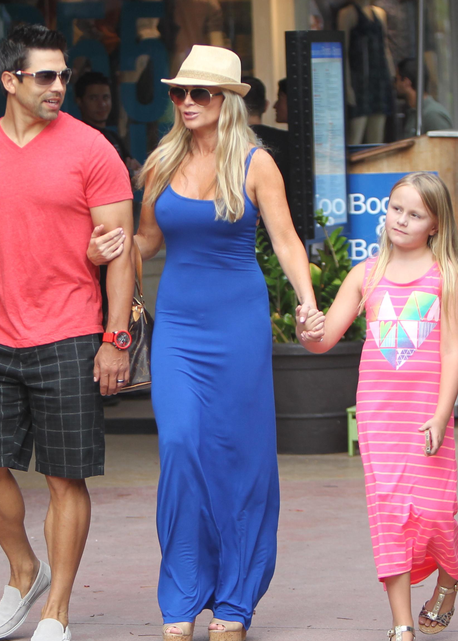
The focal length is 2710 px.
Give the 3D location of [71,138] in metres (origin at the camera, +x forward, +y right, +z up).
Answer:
(8.74, -0.51, 0.59)

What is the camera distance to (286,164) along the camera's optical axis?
619 inches

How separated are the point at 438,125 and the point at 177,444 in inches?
422

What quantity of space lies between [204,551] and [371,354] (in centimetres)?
86

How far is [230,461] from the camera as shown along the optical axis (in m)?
8.95

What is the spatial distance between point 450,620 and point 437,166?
6913mm

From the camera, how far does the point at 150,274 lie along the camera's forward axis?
19433mm

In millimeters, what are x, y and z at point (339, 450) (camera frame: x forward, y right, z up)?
(15116, 615, -727)

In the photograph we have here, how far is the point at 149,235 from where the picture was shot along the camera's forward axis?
939 centimetres

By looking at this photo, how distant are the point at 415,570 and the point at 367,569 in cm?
191

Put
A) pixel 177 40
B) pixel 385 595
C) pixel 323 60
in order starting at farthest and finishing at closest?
pixel 177 40 → pixel 323 60 → pixel 385 595

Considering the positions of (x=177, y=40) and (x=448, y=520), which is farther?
(x=177, y=40)

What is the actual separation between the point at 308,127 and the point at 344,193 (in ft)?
2.18

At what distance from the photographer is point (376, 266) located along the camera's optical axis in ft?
29.0

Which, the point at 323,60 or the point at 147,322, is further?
the point at 323,60

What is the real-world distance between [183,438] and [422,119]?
882 centimetres

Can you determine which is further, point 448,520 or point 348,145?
point 348,145

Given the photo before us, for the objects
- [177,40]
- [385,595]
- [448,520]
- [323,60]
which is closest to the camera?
[448,520]

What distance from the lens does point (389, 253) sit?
885cm

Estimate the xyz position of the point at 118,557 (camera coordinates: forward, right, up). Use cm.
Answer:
(1128, -46, -99)

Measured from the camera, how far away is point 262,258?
49.9ft

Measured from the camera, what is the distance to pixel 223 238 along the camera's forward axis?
29.0 ft

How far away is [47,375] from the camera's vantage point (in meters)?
8.67
